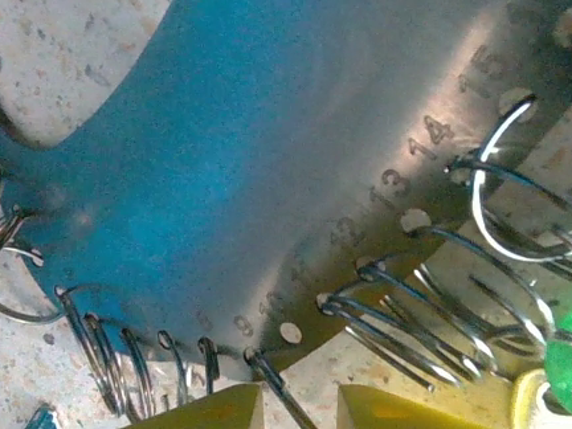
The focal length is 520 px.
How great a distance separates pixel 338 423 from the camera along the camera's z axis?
0.090 metres

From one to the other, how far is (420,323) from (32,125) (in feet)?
0.262

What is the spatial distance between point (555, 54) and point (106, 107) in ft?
0.229

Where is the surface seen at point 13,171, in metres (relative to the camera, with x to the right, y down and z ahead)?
(-0.055, -0.009, 0.105)

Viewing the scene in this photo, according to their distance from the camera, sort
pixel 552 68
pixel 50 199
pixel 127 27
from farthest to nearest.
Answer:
pixel 50 199 > pixel 127 27 > pixel 552 68

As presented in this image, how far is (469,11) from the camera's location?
6.4 cm

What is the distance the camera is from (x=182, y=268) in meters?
0.096

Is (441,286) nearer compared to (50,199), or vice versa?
(441,286)

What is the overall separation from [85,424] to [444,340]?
0.097 meters

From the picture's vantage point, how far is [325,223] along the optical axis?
0.082 m

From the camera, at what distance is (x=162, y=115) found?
0.086 m

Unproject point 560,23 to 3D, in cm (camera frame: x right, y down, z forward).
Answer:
(3.2, -2.2, 6.0)

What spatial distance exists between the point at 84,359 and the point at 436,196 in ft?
0.300

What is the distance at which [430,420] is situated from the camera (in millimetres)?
74

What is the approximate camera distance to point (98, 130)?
0.093 metres

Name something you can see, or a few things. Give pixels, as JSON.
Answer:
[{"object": "split ring", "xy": [293, 403]}, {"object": "keyring", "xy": [388, 281]}]

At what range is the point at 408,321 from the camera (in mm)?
82
